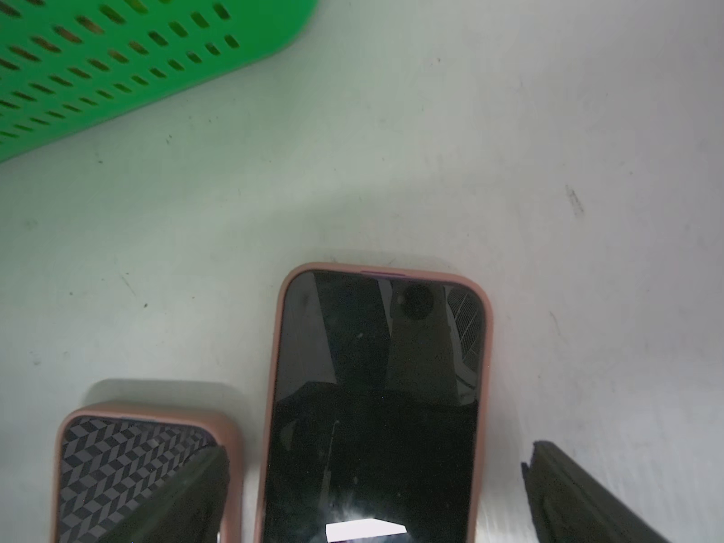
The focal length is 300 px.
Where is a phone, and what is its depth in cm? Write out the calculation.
Pixel: (372, 466)
Edges: (268, 400), (484, 419)
Span in the image = √((484 − 268)² + (419 − 400)²) = 217 px
Physical span ≈ 7.6 cm
Distance from the camera = focal length × physical span ÷ span in the image = 300 × 7.6 ÷ 217 = 10.5 cm
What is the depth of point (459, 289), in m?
0.105
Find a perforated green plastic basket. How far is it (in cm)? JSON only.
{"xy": [16, 72], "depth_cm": 9.5}
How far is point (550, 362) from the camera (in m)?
0.105
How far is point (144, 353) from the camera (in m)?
0.129
